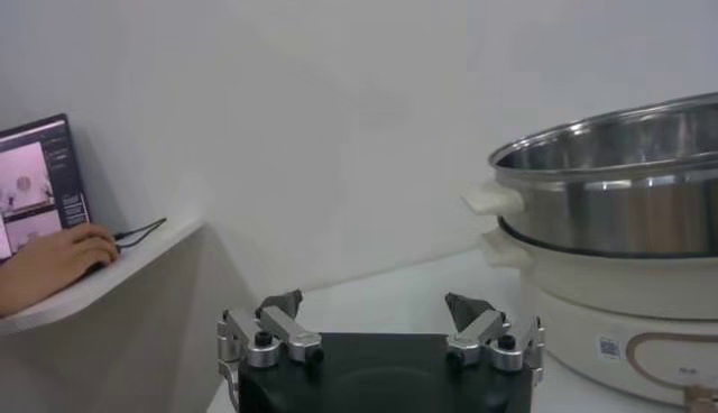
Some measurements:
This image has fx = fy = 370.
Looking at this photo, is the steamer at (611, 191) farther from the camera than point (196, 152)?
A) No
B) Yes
A)
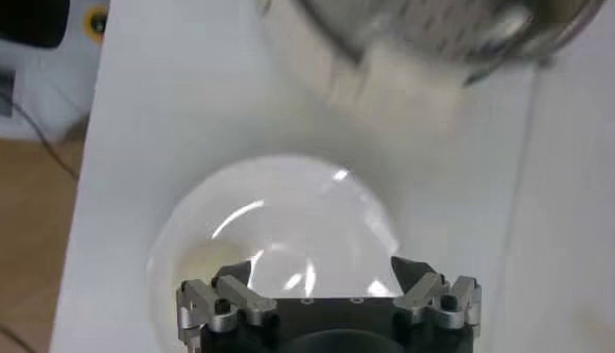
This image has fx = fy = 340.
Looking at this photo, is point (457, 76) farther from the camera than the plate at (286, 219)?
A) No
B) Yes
A)
